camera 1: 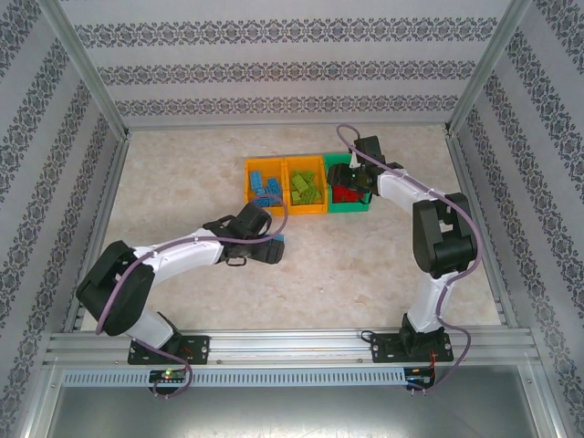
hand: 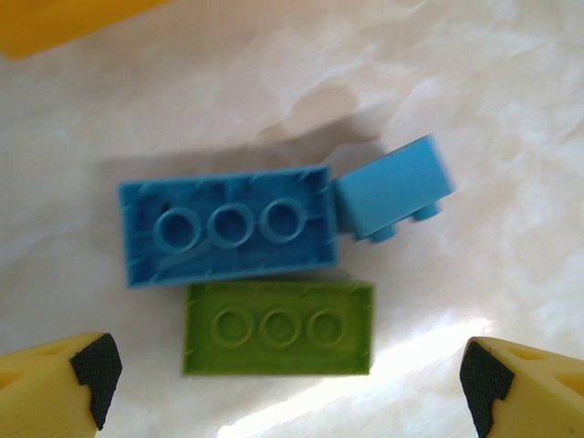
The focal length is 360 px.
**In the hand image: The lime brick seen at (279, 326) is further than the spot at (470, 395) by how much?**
roughly 3.3 cm

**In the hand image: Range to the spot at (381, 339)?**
roughly 13.7 cm

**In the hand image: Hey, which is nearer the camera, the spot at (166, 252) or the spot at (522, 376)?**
the spot at (522, 376)

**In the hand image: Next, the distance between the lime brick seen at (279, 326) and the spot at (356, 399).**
roughly 4.5 cm

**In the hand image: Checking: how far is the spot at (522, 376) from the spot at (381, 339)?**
roughly 6.9 cm

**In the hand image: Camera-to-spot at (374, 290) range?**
roughly 12.4 cm

